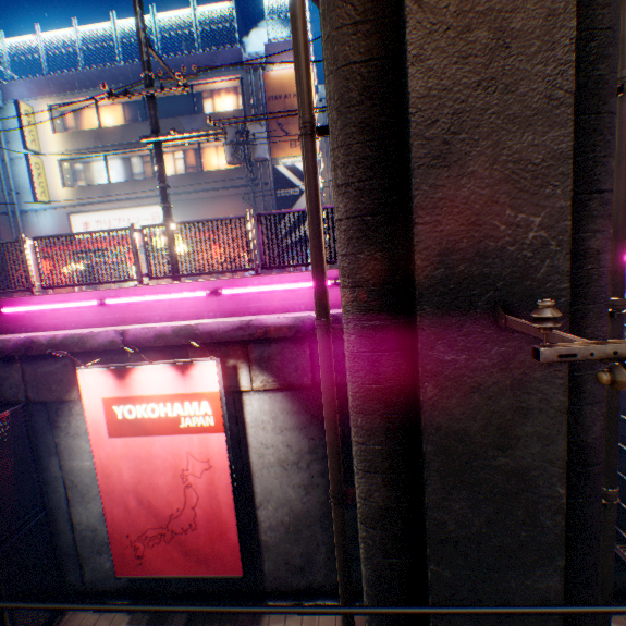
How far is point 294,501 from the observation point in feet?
23.5

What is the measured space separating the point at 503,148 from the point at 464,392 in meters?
2.51

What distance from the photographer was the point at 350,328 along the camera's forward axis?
430cm

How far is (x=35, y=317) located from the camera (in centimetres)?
724

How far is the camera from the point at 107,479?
6.58m

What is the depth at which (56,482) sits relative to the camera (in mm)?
7433

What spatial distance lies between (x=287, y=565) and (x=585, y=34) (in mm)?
9602

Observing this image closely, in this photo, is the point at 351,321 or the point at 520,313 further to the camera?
the point at 351,321

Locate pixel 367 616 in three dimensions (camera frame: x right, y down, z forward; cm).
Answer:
(77, 432, 493)

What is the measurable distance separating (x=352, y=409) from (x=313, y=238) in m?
2.28

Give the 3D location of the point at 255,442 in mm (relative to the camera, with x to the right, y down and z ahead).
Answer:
(-1175, 2634, 7010)

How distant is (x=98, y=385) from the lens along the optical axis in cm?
630

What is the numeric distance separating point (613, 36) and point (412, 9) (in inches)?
85.4

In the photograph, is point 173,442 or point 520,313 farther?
point 173,442

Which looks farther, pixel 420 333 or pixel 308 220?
pixel 308 220

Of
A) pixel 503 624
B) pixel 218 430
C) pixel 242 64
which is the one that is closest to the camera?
pixel 503 624

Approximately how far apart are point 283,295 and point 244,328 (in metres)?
1.02

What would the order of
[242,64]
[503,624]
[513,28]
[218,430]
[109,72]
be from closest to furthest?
[513,28] → [503,624] → [218,430] → [242,64] → [109,72]

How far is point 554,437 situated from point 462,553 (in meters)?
1.74

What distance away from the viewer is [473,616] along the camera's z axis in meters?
4.23

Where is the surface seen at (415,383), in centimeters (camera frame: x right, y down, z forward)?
(121, 84, 416)

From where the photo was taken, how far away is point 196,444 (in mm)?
6359

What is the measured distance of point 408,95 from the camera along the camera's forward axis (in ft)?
11.3
